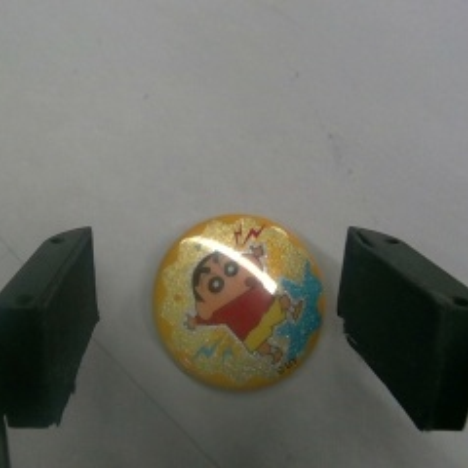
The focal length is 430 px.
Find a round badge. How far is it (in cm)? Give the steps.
Position in the image: (236, 297)
Opposite edges: (238, 215), (238, 389)
Apparent span = 389 - 215 = 174 px
Actual span ~ 4.3 cm
Depth = focal length * actual span / apparent span = 430 * 4.3 / 174 = 10.6 cm
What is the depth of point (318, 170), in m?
0.121
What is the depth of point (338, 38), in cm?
12.9
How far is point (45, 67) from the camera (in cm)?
13.2
